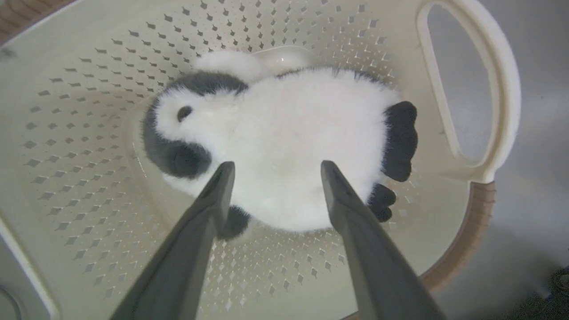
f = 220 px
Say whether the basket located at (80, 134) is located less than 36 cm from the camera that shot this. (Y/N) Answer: Y
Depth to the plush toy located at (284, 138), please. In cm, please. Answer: 14.4 cm
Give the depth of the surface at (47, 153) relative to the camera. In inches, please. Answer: 6.3 in
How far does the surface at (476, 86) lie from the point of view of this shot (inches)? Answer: 10.7 in
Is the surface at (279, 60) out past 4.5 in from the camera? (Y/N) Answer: Y
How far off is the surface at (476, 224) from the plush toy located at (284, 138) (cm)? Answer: 12.7 cm
